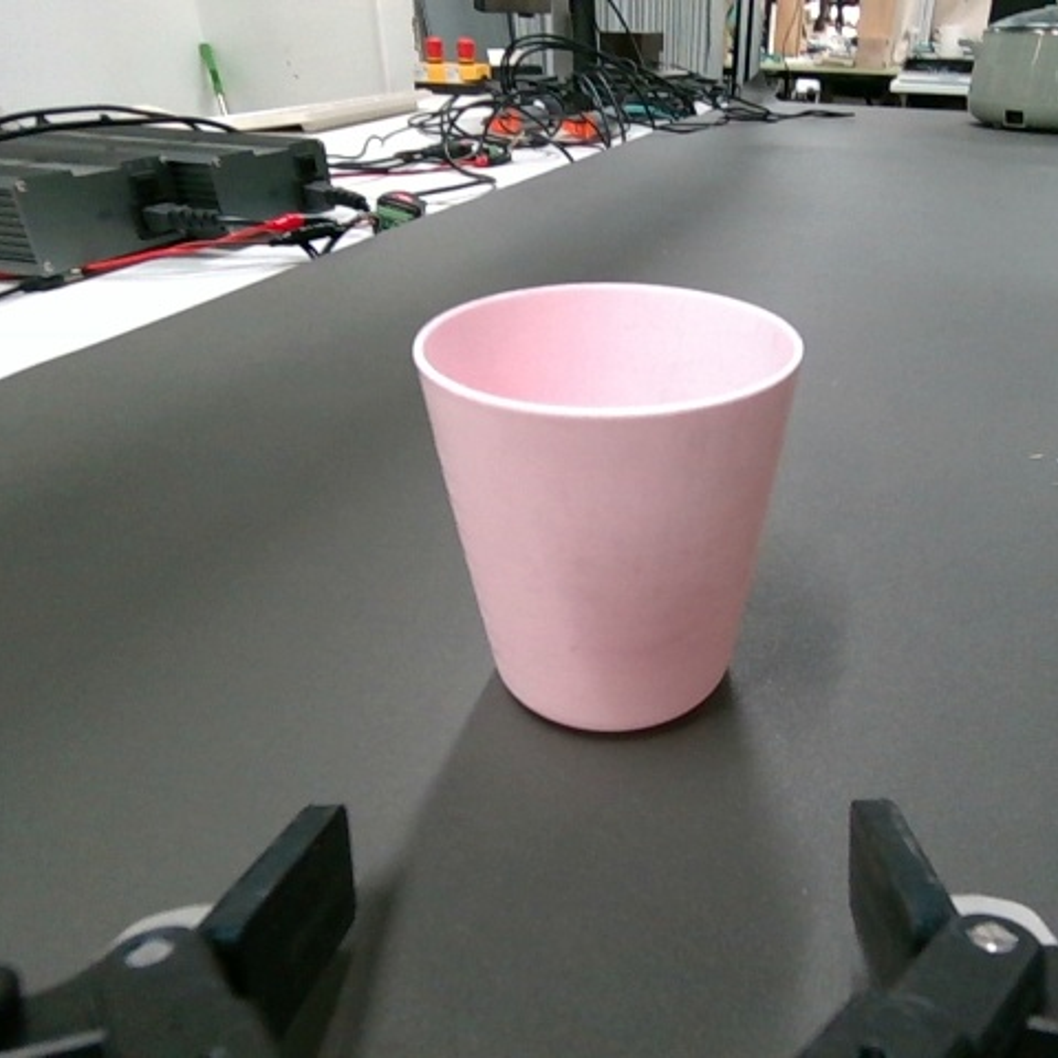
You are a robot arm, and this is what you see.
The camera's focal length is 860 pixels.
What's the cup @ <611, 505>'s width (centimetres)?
6
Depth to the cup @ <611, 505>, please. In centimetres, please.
15
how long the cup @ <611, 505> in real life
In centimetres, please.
10
